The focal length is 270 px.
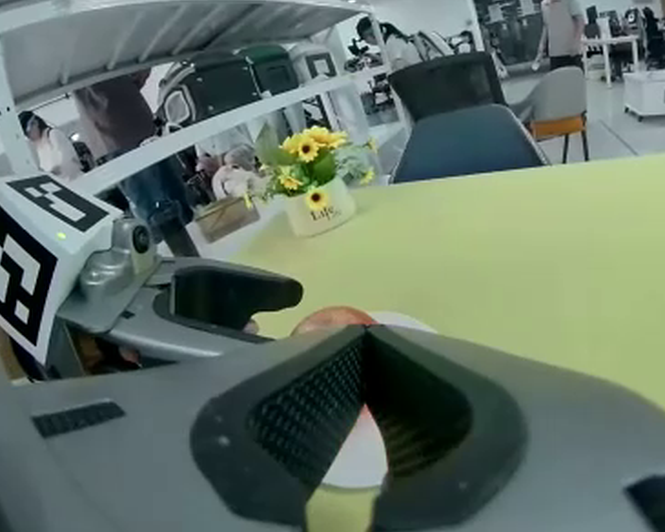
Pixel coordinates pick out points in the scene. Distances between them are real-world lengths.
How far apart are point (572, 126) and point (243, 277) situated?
178.5cm

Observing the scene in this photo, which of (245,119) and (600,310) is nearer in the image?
(600,310)

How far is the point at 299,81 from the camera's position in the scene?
1.16 metres

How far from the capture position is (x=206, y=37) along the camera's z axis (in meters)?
0.98

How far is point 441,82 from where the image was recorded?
0.87m

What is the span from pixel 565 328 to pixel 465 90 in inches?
40.44

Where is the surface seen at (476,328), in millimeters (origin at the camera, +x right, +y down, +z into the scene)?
(131, 64, 242)

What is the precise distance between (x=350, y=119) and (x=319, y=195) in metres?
2.00

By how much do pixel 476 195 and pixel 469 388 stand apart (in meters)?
0.41

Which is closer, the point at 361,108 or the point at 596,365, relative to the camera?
the point at 596,365

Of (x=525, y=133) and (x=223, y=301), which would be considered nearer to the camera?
(x=223, y=301)

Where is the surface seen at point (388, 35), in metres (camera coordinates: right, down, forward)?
(0.427, -1.821, 1.672)

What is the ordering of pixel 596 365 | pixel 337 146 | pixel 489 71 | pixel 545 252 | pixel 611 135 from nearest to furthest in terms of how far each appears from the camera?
pixel 596 365 → pixel 545 252 → pixel 337 146 → pixel 489 71 → pixel 611 135

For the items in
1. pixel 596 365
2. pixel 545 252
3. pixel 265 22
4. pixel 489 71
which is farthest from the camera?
pixel 265 22

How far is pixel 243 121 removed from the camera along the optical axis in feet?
2.61

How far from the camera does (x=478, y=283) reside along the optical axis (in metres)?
0.28

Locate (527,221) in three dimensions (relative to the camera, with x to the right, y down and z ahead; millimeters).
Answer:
(254, -47, 307)

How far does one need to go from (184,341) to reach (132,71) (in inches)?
57.24

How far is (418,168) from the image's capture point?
712mm

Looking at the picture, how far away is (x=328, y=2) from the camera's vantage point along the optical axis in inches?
40.37

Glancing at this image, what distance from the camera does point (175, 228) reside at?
0.78m

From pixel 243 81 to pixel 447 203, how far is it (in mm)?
876

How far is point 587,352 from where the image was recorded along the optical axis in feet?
0.57
